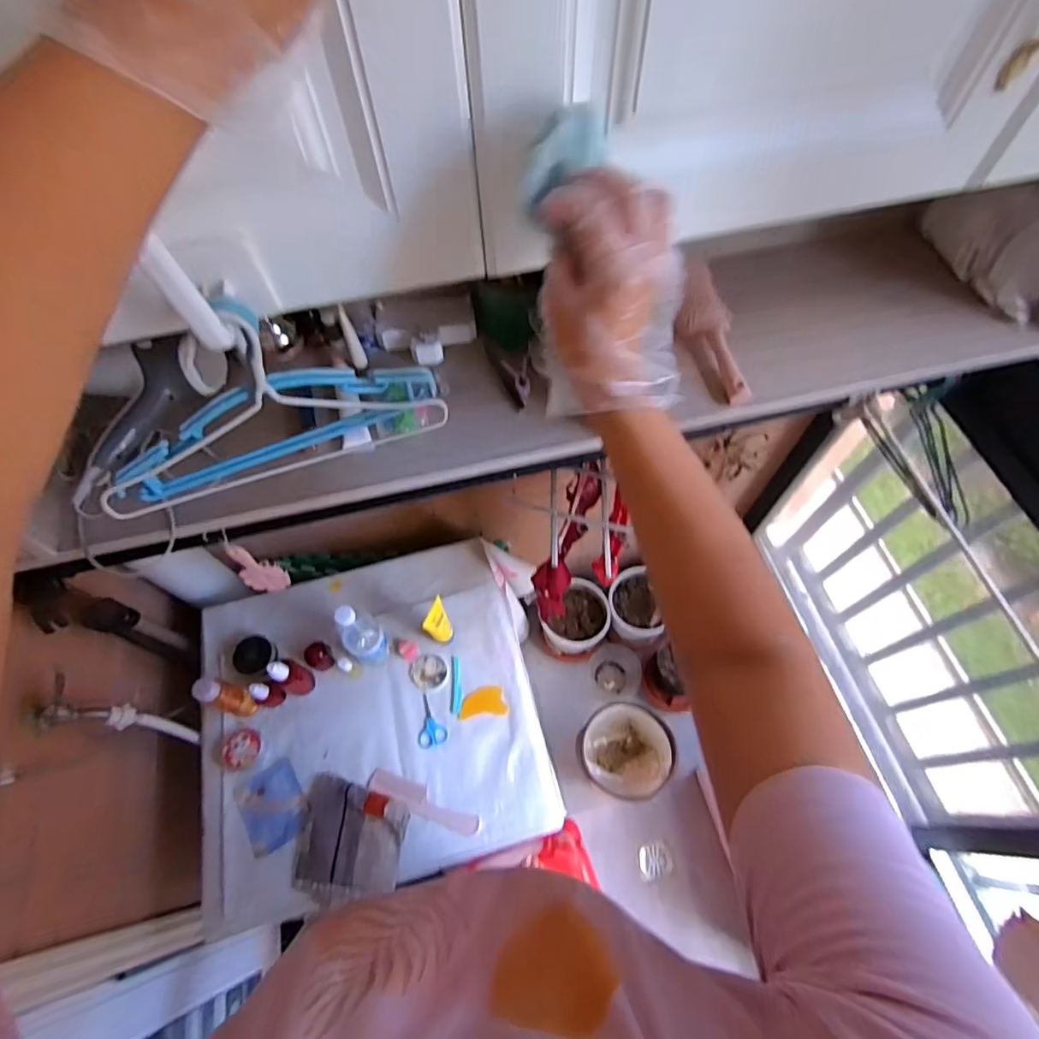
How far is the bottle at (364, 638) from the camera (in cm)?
95.5
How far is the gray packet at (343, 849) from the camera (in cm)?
90.4
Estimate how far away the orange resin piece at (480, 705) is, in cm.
100.8
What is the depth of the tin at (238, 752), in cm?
97.3
